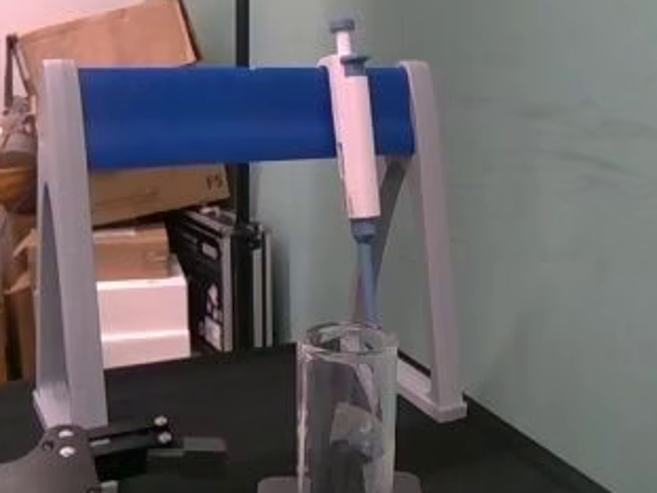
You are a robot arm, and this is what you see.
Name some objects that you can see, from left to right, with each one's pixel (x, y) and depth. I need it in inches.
- cardboard box: [20, 309]; 70.7 in
- cardboard box: [26, 252]; 69.6 in
- white box: [129, 307]; 66.7 in
- cardboard box: [134, 252]; 68.6 in
- white box: [146, 348]; 67.4 in
- black metal case: [208, 244]; 67.7 in
- white and blue pipette: [349, 85]; 23.6 in

